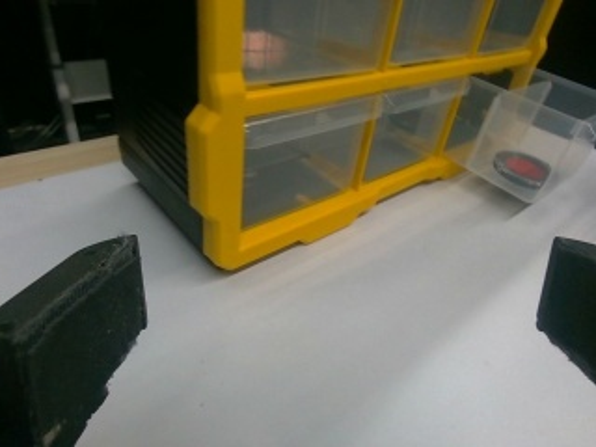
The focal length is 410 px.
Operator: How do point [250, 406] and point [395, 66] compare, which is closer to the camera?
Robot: point [250, 406]
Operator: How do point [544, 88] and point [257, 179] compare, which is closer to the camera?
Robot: point [257, 179]
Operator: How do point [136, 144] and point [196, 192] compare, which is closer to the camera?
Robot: point [196, 192]
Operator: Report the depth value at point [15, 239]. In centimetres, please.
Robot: 28.1 cm
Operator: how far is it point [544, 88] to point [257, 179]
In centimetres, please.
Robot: 32.7 cm
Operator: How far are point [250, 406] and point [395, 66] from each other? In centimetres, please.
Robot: 24.1 cm
